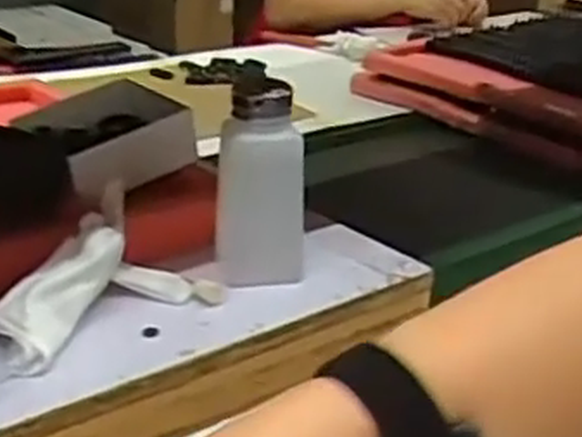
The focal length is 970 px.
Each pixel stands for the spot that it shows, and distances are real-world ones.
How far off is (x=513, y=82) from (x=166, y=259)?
705mm

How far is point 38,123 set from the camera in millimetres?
785

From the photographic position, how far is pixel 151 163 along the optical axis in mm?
739

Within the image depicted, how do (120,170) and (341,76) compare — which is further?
(341,76)

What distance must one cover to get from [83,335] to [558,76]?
89.5cm

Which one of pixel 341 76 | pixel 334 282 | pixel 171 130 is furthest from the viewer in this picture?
pixel 341 76

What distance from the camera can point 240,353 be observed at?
1.965ft

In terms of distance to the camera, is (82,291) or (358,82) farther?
(358,82)

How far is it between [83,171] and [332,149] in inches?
21.60

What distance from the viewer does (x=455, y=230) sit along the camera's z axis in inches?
44.21

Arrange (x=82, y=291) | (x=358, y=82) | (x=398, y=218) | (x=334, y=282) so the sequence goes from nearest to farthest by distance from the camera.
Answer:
(x=82, y=291) < (x=334, y=282) < (x=398, y=218) < (x=358, y=82)

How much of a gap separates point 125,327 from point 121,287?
1.69 inches

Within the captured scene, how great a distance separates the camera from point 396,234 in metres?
1.118

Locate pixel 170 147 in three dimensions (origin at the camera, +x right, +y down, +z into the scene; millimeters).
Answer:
(-94, -55, 751)

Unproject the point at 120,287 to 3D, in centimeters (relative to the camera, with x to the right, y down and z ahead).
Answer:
(-11.3, 4.5, 63.7)

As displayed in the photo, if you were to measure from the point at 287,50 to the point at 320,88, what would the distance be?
17.7cm

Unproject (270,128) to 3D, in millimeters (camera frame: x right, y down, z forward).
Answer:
(-14, -58, 627)

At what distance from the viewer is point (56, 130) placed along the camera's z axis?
784 mm

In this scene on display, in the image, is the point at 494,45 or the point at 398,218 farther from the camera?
the point at 494,45

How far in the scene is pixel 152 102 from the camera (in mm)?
813

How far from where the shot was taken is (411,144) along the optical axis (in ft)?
4.021

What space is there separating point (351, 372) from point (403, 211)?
825 mm

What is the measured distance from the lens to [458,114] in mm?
1245
